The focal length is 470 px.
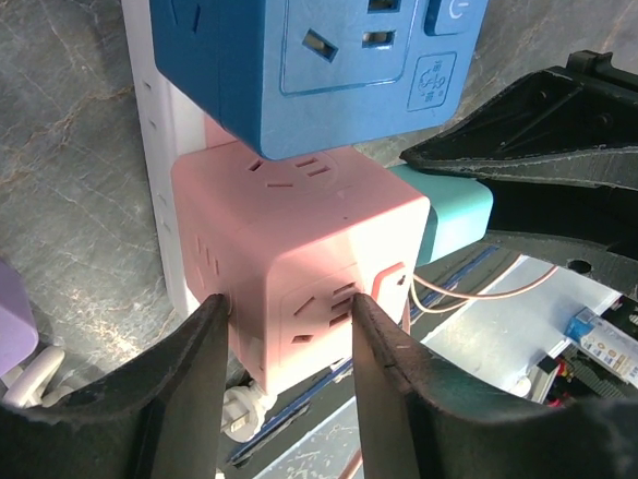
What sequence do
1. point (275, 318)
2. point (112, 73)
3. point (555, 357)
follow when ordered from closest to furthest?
point (275, 318), point (112, 73), point (555, 357)

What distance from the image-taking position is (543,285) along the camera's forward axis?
584 mm

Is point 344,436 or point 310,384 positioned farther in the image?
point 344,436

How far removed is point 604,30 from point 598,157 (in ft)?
0.719

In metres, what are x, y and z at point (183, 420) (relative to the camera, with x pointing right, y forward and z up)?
(-0.022, 0.076, -0.030)

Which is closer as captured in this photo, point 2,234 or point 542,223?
point 2,234

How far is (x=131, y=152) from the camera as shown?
0.170 m

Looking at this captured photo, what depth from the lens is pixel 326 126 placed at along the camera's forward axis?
0.330 ft

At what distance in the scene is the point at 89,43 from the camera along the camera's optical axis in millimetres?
143

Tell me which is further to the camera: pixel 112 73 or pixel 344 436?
pixel 344 436

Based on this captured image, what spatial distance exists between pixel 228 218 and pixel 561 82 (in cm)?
16.5

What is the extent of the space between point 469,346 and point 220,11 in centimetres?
51.2

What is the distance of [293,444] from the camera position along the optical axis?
388mm

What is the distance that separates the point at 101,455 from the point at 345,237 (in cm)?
8.6

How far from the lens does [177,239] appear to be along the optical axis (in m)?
0.178

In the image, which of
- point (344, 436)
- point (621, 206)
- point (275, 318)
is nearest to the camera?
point (275, 318)

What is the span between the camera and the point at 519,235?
0.210m

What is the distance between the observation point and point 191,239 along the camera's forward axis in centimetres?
15.0

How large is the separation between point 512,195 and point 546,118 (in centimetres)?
3.8

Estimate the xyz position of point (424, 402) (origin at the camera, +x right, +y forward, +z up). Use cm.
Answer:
(1.5, 6.7, -2.3)

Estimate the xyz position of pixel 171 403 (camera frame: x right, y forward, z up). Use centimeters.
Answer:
(-2.2, 7.0, -2.5)

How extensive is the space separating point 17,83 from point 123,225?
0.212ft

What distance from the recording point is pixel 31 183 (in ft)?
0.506
